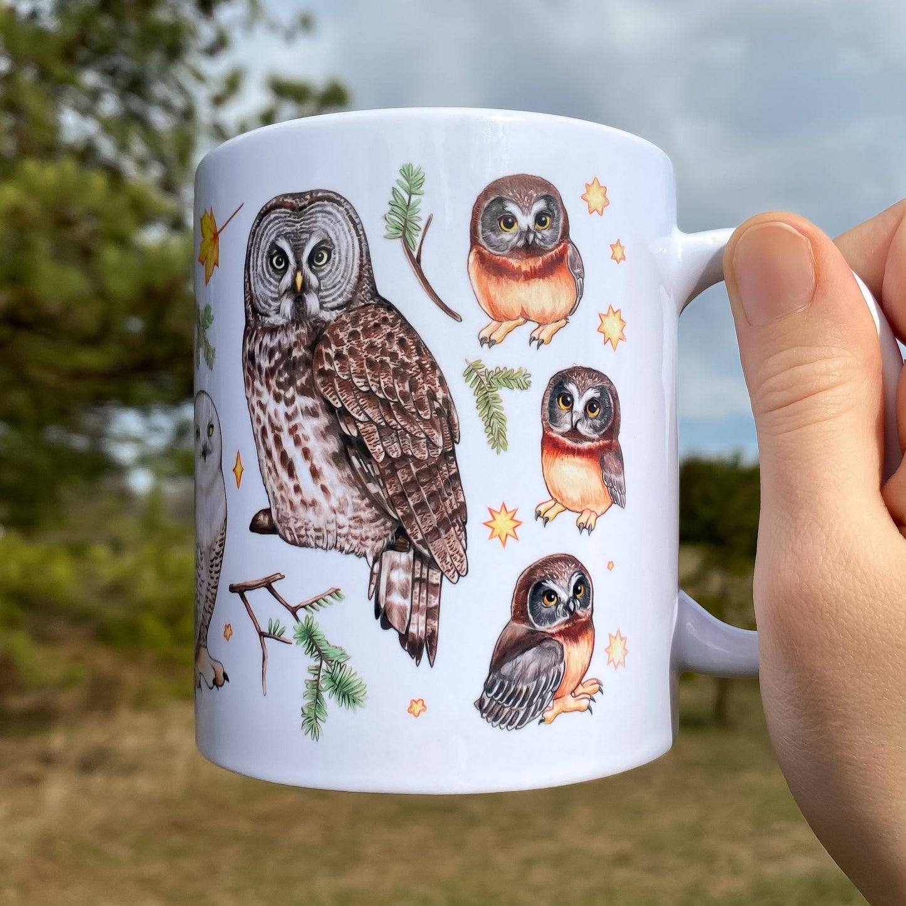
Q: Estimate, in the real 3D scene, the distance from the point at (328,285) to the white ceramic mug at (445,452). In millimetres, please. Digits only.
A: 29
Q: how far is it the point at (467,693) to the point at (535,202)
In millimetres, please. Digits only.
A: 70
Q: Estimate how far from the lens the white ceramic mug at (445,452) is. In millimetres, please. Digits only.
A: 197
